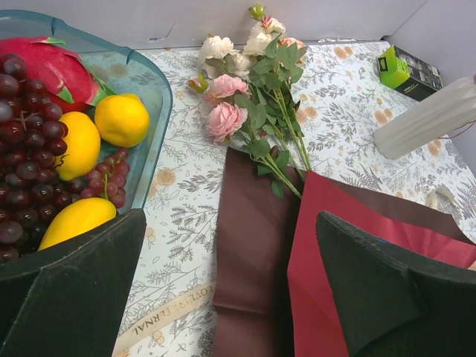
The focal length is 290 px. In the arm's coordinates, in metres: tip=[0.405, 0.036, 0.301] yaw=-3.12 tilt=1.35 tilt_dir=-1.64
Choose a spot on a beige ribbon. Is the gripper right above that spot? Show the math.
Beige ribbon: at (160, 316)
Spot straight below the gripper: (150, 280)
Gap right in the image ≈ 0.018 m
Gap up in the image ≈ -0.043 m
Image right, in the arm's axes = (cos(yaw), sin(yaw)) = (cos(-3.12), sin(-3.12)) = (-1.000, -0.022)
Image up, in the arm's axes = (-sin(yaw), cos(yaw)) = (0.022, -1.000)
Move = gap right × image right + gap up × image up = 0.018 × (-1.000, -0.022) + (-0.043) × (0.022, -1.000) = (-0.019, 0.043) m
New position = tip + move = (0.405, 0.036) + (-0.019, 0.043) = (0.386, 0.079) m
Length of the move = √((-0.019)² + 0.043²) = 0.047 m
Lined up (within 0.02 m)? 0.047 ≥ 0.02, so no
